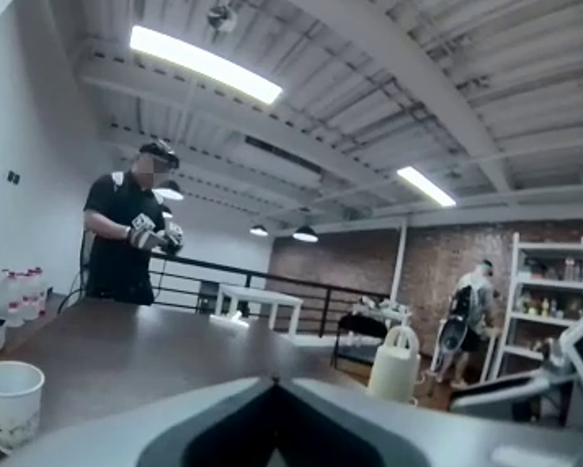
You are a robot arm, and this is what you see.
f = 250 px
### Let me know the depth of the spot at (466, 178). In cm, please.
308.4 centimetres.

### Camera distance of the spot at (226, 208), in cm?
500.0 centimetres.

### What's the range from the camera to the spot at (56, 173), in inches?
77.0 inches.

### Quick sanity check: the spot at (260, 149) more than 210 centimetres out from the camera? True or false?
True.

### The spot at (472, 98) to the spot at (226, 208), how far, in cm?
438.8 centimetres.

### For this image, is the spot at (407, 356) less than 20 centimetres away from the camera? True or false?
False.

